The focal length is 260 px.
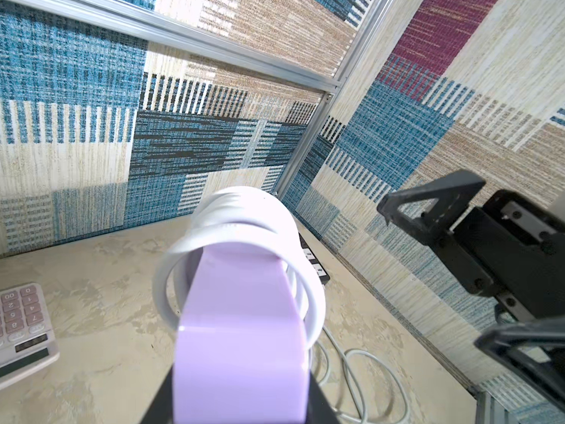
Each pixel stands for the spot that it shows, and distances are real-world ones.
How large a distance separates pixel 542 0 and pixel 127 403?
930 millimetres

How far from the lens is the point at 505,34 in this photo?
1.900ft

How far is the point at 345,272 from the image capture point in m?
0.79

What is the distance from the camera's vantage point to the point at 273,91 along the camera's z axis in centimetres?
61.4

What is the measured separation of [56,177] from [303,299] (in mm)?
427

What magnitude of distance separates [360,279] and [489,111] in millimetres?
483

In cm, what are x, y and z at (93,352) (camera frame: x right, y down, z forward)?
(-27.2, 19.0, 33.1)

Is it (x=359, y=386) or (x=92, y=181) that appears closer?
(x=92, y=181)

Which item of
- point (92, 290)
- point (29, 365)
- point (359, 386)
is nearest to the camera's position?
point (29, 365)

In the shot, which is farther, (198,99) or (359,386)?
(359,386)

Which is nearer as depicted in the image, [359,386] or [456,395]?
[359,386]

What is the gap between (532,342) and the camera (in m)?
0.17

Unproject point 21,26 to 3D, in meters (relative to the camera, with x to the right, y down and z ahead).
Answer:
(-0.276, -0.185, 0.223)

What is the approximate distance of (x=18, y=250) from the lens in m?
0.35

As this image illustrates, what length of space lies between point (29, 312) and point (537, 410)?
1006 mm

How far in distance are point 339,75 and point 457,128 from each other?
310 millimetres

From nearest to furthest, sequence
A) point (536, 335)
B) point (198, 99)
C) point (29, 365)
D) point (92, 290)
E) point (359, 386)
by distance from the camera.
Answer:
point (536, 335), point (29, 365), point (92, 290), point (198, 99), point (359, 386)

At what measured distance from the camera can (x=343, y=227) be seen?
852 millimetres

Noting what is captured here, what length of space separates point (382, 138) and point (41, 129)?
0.74 meters

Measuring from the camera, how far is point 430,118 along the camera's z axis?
2.205 feet

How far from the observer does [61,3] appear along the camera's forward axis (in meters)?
0.23

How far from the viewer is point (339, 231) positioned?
86.4 cm

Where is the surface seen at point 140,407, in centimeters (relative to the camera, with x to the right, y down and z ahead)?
(-19.2, 24.7, 32.1)
